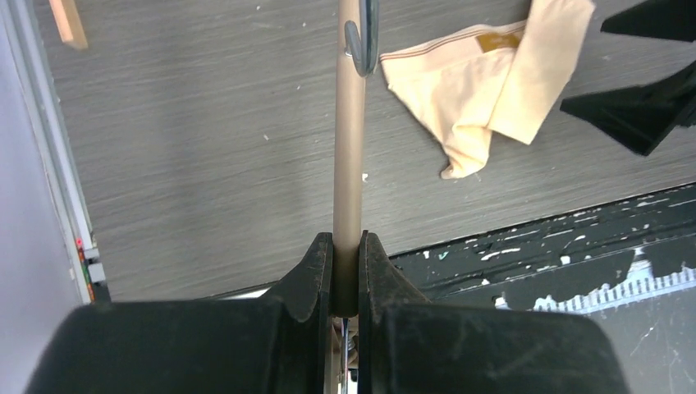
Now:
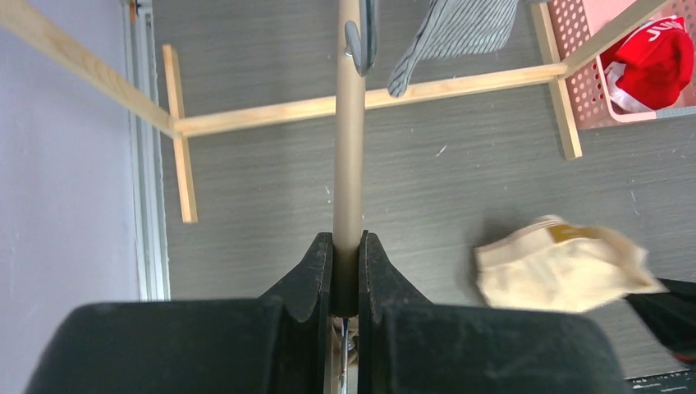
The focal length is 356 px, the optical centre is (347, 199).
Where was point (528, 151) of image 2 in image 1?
out of view
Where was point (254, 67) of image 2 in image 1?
out of view
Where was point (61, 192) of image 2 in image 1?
out of view
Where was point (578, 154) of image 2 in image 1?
out of view
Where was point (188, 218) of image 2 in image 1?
[68, 37]
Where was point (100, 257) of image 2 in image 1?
out of view
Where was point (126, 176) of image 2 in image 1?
out of view
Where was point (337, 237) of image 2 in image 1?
on the gripper
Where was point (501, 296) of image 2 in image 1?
[482, 97]
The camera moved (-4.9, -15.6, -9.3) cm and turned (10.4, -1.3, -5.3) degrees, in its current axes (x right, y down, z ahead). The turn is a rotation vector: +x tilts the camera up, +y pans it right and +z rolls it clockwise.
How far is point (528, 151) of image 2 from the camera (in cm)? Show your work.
In image 1: out of view, so can't triangulate
Depth by eye ≈ 55.6 cm
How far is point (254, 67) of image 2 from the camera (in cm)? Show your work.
In image 1: out of view, so can't triangulate
Depth by eye ≈ 55.8 cm
